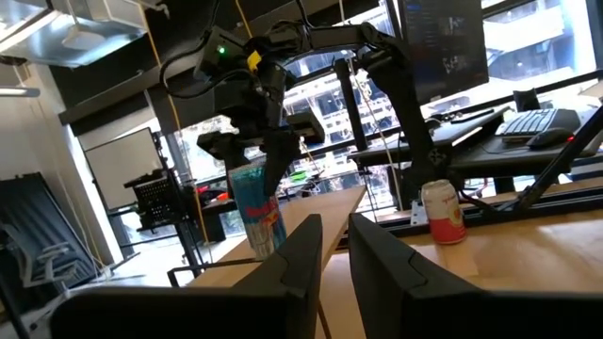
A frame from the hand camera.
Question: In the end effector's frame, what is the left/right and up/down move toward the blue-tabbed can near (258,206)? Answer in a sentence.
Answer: Go 0.068 m left and 0.115 m down.

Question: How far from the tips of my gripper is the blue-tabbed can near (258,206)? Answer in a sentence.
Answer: It's 0.282 m.

